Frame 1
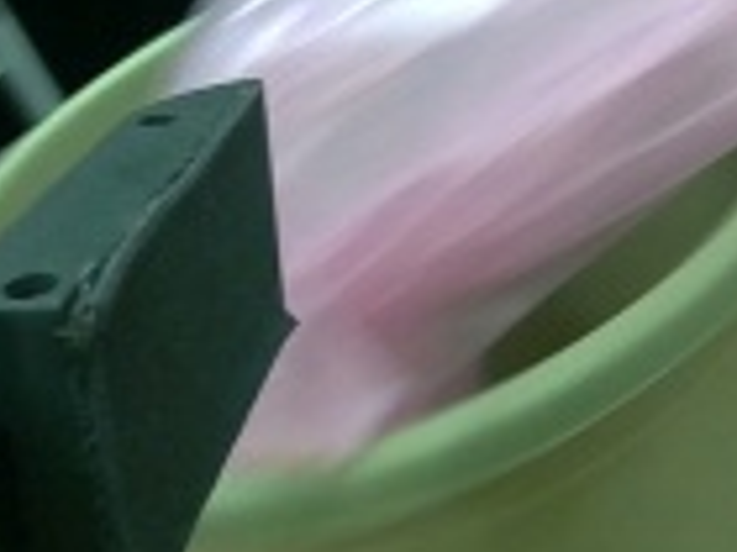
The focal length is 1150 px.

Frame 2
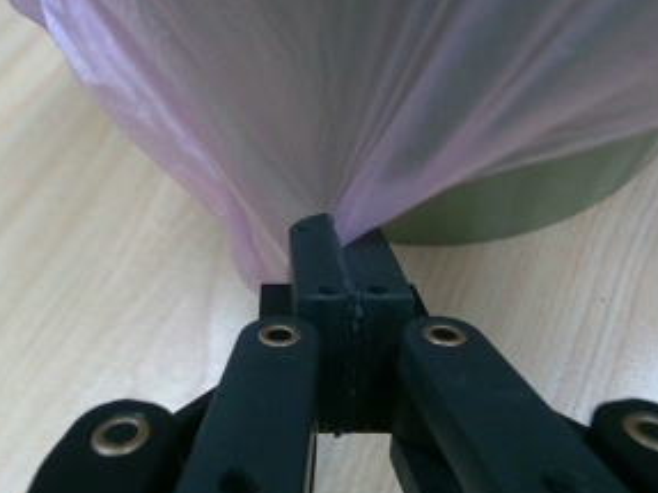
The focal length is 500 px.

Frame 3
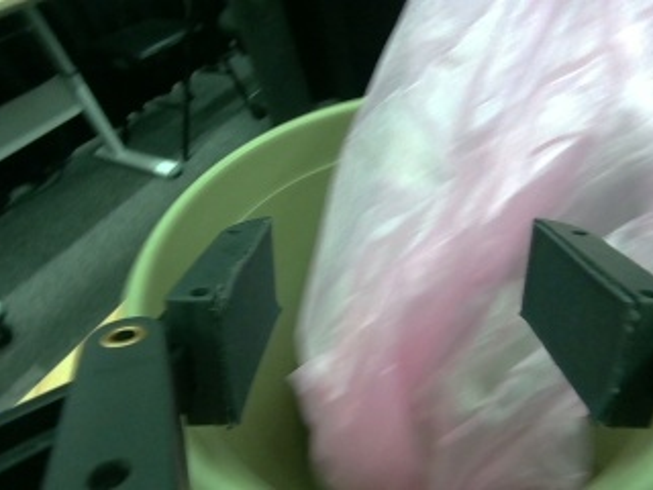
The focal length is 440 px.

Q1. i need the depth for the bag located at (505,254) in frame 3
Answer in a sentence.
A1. The depth at the bag located at (505,254) in frame 3 is 4.5 in.

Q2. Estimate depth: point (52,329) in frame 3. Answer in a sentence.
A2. From the look of it, point (52,329) in frame 3 is 54.5 in from the camera.

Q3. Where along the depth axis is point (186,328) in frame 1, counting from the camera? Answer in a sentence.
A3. Point (186,328) in frame 1 lies at roughly 3.5 in from the camera.

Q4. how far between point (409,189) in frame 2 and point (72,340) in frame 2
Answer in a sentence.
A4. Taking depth into account, point (409,189) in frame 2 and point (72,340) in frame 2 are 4.9 in apart.

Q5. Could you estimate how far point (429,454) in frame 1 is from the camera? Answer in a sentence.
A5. In camera coordinates, point (429,454) in frame 1 has a depth of 7.1 in.

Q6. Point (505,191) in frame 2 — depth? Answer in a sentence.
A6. The estimated depth of point (505,191) in frame 2 from the camera is 5.7 in.

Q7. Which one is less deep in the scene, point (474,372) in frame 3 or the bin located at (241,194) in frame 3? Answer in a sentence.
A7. Between point (474,372) in frame 3 and the bin located at (241,194) in frame 3, the one more in the foreground is point (474,372) in frame 3.

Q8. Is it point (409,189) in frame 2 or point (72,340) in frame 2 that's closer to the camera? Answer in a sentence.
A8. Checking point (409,189) in frame 2 against point (72,340) in frame 2, the one with less depth is point (409,189) in frame 2.

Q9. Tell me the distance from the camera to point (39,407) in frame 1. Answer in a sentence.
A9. The distance between the camera and point (39,407) in frame 1 comes out to 3.0 in.

